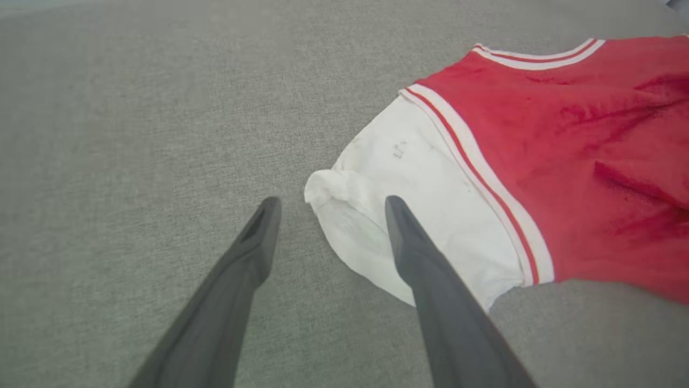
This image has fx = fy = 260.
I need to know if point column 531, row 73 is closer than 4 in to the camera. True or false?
false

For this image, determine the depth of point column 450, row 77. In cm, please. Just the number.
20.6

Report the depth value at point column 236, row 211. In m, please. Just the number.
0.153

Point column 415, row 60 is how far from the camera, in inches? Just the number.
8.8

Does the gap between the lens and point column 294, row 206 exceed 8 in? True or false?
false

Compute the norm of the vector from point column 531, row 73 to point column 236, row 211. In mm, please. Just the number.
253

